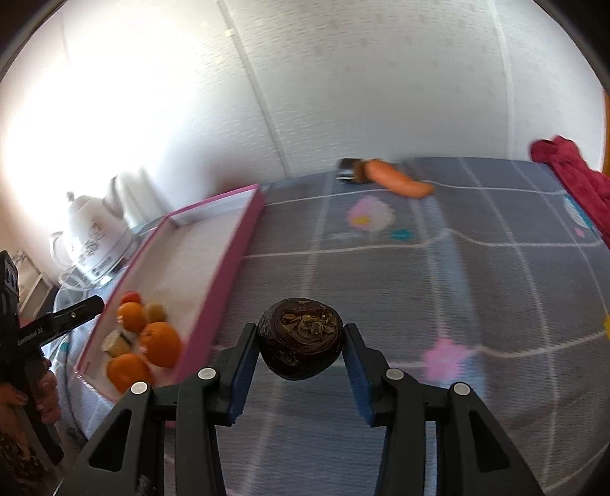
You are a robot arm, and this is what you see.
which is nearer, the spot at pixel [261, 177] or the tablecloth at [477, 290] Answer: tablecloth at [477, 290]
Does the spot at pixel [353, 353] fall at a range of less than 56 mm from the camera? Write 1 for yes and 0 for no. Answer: 0
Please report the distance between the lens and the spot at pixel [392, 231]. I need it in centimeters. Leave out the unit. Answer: 20.8
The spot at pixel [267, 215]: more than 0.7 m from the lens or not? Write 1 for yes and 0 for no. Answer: 0
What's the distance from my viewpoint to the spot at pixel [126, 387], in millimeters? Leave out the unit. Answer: 133
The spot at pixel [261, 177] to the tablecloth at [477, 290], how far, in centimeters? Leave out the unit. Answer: 35.8
